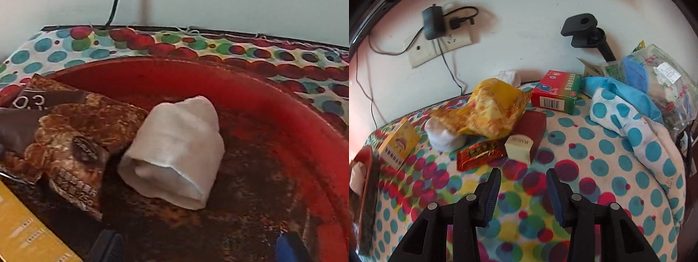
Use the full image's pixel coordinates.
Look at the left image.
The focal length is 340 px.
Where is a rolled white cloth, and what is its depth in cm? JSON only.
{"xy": [174, 148], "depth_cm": 21.5}
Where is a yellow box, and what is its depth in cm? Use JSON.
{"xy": [19, 234], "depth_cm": 15.6}
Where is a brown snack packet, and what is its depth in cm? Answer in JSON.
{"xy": [49, 132], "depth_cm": 19.0}
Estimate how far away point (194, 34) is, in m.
0.422
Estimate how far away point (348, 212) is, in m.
0.232
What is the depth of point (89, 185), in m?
0.186
